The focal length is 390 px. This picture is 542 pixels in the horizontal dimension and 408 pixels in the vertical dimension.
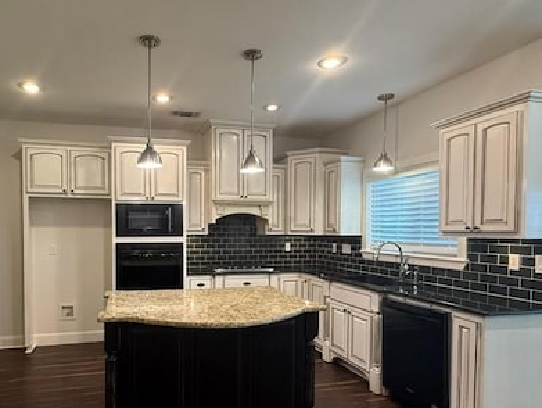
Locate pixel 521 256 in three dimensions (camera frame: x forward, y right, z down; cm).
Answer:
(308, 173, 39)

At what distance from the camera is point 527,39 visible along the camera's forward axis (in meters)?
3.09

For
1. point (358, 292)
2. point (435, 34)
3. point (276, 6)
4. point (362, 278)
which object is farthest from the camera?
point (362, 278)

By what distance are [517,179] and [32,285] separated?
467 centimetres

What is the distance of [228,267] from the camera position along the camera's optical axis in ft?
16.5

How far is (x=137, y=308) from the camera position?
7.58ft

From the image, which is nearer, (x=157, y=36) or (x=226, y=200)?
(x=157, y=36)

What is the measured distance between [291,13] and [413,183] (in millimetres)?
2374

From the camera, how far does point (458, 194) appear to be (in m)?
3.19

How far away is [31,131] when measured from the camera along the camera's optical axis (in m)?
4.34

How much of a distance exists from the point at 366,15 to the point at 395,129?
6.58 ft

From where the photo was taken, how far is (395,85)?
3.83 metres

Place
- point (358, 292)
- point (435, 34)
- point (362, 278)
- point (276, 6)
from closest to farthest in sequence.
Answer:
point (276, 6) → point (435, 34) → point (358, 292) → point (362, 278)

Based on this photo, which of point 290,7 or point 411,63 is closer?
point 290,7

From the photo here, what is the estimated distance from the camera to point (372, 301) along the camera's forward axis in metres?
3.59

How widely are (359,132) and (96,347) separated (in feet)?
13.3

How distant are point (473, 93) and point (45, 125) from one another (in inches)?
173

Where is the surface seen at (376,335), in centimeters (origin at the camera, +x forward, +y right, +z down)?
(351, 89, 116)

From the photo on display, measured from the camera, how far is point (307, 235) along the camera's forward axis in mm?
5286

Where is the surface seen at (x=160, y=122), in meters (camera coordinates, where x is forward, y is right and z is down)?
(4.67, -1.37, -0.97)

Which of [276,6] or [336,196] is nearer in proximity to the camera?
[276,6]

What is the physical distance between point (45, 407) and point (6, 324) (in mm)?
1899

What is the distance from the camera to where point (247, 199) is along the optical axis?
15.5 feet
